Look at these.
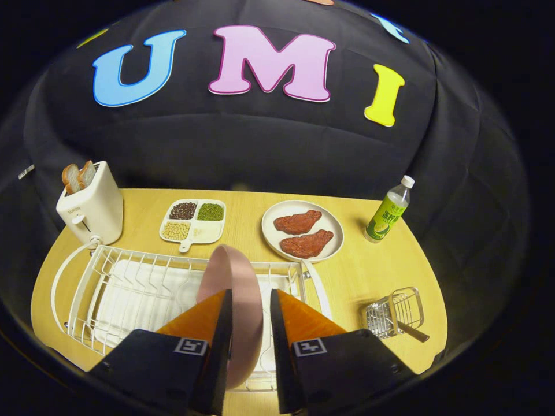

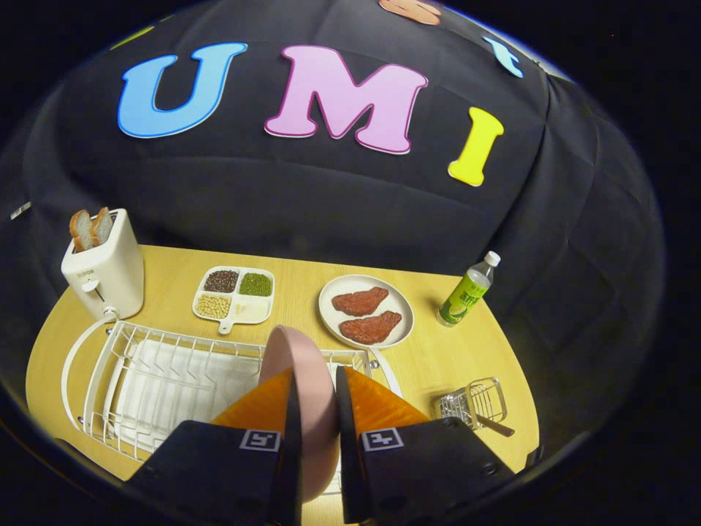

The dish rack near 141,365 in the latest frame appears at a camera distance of 23.3 cm.
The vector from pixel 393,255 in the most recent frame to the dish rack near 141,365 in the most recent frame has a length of 73.3 cm.
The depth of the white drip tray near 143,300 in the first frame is 23.9 cm.
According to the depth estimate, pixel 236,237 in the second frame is 57.1 cm from the camera.
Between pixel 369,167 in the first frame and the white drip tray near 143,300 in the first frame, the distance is 86.0 cm.
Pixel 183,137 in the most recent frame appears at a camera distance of 35.5 cm.
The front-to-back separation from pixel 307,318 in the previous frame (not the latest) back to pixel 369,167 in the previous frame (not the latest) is 59.9 cm.
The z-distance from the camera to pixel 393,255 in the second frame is 75.8 cm.
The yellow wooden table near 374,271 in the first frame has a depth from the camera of 38.5 cm.
